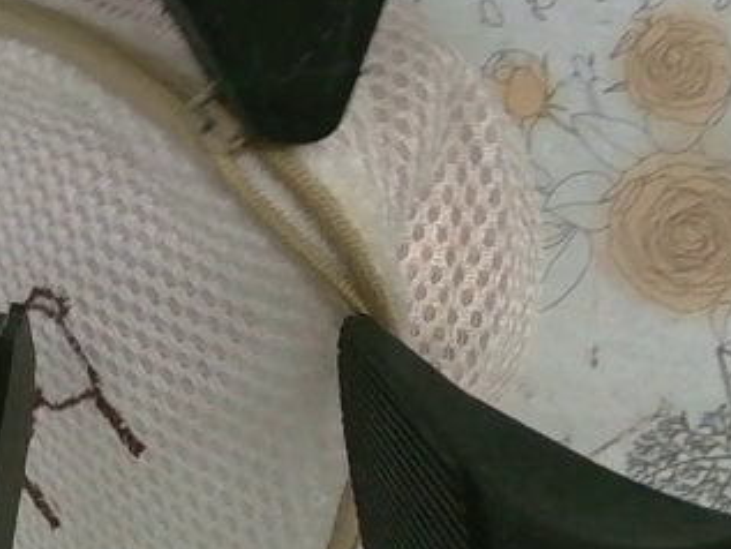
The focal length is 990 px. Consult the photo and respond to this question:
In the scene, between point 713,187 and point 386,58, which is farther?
point 713,187

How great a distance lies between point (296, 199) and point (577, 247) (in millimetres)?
136

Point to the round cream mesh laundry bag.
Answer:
[134,213]

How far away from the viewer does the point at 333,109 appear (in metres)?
0.13

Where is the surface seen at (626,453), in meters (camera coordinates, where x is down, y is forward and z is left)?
(0.043, 0.261, -0.062)

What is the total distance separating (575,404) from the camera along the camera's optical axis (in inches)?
10.33

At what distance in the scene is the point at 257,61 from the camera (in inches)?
4.86

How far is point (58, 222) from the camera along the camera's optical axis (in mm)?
164

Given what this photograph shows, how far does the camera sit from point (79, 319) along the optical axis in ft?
0.55

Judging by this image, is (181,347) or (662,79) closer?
(181,347)

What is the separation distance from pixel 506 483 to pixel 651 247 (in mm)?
188

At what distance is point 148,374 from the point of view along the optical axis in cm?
16.5

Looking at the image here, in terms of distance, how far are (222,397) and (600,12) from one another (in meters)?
0.16

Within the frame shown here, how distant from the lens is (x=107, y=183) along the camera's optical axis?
0.16 m

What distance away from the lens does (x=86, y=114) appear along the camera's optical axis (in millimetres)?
156

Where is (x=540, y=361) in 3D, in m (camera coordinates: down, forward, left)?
(0.021, 0.263, -0.043)

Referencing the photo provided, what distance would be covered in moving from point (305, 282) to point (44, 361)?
0.06 metres

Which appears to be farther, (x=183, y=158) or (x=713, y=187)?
(x=713, y=187)
